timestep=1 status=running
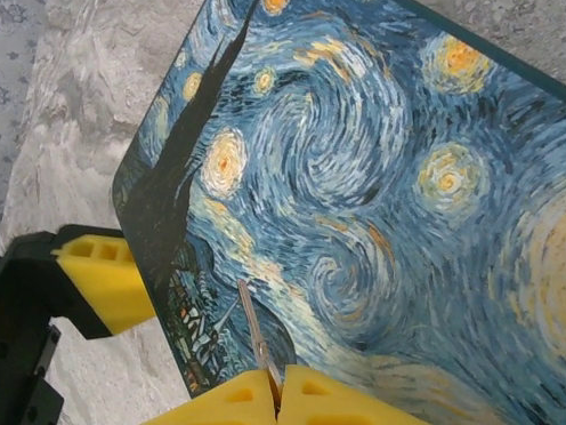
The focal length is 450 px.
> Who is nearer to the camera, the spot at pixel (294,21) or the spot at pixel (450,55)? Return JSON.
{"value": "spot at pixel (450,55)"}
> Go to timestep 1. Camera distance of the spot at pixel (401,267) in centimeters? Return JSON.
{"value_cm": 9.8}
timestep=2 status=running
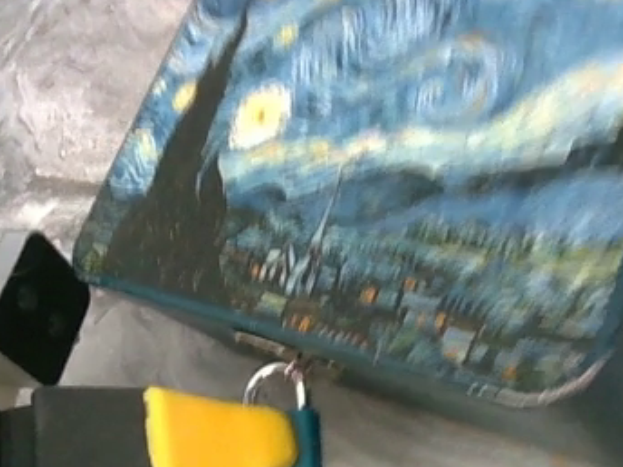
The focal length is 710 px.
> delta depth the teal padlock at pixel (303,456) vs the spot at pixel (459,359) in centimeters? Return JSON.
{"value_cm": 4.2}
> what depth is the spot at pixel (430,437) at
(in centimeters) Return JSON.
{"value_cm": 21.5}
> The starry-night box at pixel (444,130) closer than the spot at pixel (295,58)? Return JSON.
{"value": true}
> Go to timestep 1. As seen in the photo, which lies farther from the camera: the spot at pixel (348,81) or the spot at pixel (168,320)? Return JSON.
{"value": "spot at pixel (168,320)"}
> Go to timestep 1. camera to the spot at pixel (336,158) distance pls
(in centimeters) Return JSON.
{"value_cm": 11.5}
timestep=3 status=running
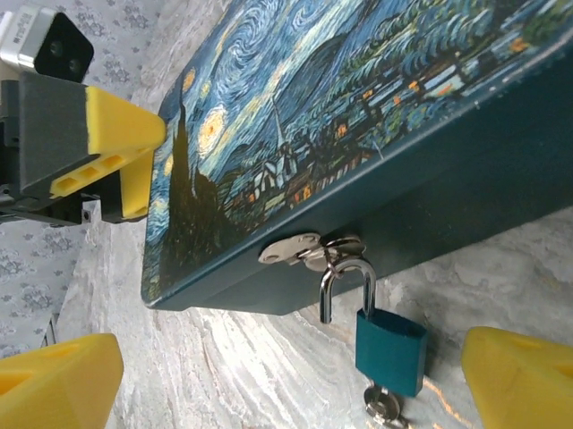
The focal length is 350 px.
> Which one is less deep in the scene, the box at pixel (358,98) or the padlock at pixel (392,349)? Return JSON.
{"value": "box"}
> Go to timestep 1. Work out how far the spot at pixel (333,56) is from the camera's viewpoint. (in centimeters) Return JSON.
{"value_cm": 12.0}
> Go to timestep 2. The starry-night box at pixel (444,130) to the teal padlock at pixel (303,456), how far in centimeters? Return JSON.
{"value_cm": 9.0}
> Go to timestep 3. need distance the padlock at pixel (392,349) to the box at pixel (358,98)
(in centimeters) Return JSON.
{"value_cm": 8.3}
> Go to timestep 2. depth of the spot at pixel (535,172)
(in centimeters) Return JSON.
{"value_cm": 15.1}
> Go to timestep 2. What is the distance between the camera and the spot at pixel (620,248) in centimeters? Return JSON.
{"value_cm": 13.4}
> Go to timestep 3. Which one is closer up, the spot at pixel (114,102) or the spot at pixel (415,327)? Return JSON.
{"value": "spot at pixel (415,327)"}
